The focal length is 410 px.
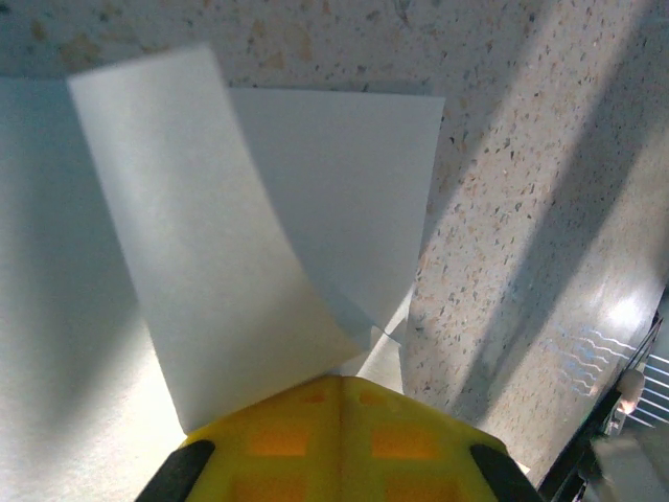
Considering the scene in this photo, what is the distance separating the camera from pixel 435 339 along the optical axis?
0.120 meters

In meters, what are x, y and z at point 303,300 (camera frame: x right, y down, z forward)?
(-0.006, 0.010, 0.079)

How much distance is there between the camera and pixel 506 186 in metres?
0.123

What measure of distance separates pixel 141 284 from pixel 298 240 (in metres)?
0.027

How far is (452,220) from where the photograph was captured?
10.7 centimetres

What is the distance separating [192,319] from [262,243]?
0.65 inches

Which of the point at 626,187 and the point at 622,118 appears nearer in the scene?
the point at 622,118

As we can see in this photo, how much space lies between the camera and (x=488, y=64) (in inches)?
3.84

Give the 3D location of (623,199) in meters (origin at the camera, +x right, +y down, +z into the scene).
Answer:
(0.164, -0.029, 0.229)

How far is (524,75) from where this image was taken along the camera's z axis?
0.111 meters

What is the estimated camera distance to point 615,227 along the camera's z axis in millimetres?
234

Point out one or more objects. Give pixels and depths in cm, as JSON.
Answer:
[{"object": "folded white paper", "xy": [220, 282], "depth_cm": 6.5}]

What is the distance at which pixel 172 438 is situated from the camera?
6.7cm

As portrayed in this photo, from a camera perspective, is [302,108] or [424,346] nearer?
[302,108]

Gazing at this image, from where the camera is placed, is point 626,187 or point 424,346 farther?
point 626,187

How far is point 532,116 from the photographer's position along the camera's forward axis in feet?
0.398

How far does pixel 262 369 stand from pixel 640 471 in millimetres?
80

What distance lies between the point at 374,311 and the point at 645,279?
394mm
